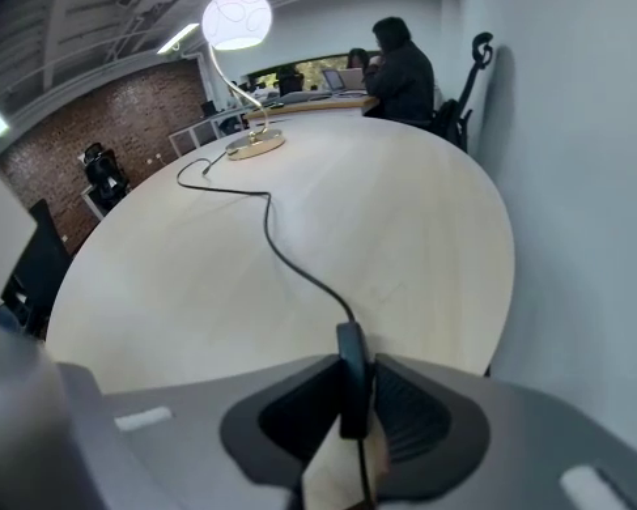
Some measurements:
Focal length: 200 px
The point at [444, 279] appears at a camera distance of 13.0cm.
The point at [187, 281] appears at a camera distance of 19.0cm.
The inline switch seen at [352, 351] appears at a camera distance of 10.2cm.
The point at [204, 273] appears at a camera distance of 19.1cm.
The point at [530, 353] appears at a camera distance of 30.6cm.
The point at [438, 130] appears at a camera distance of 88.6cm.
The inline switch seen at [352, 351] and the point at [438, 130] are 127.9cm apart.
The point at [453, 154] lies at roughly 28.5cm from the camera.
